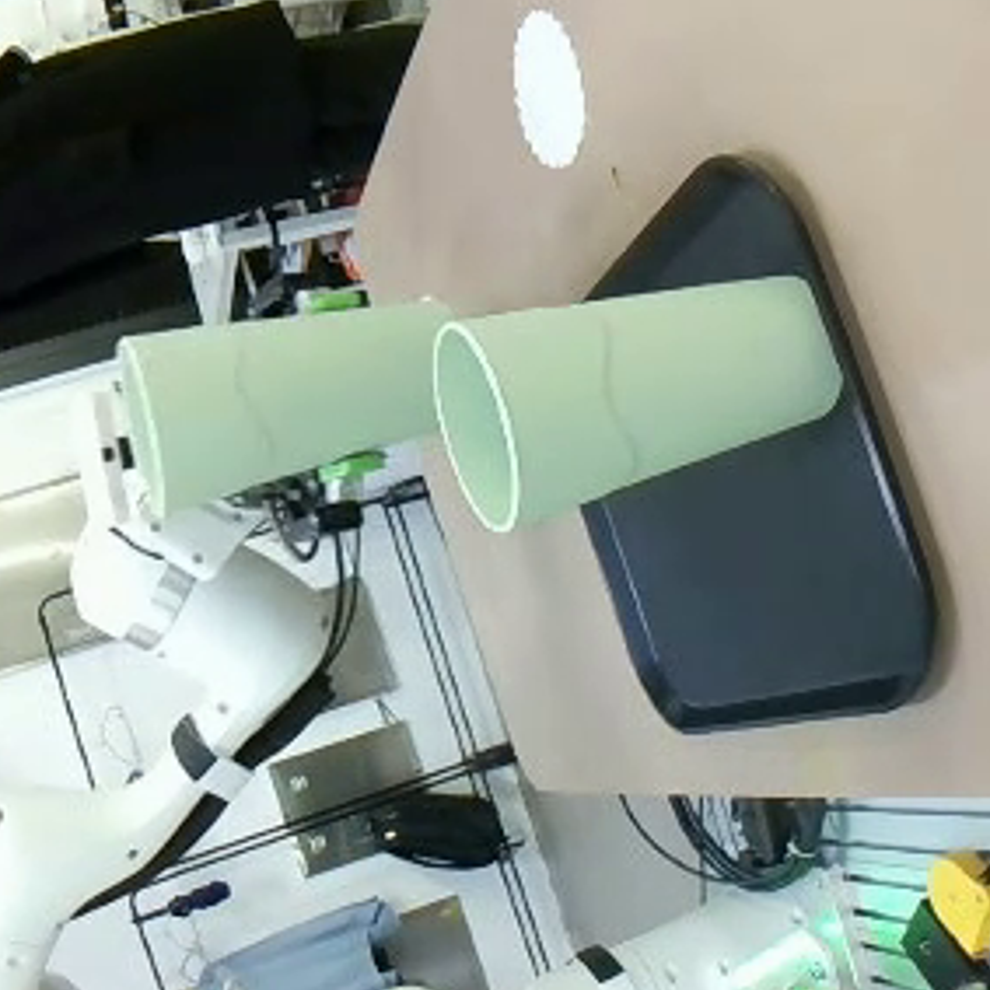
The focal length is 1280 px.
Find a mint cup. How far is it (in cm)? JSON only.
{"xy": [582, 400], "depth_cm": 47.4}
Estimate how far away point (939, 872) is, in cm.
82.8
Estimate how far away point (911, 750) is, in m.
0.57
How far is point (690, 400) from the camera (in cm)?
49.8
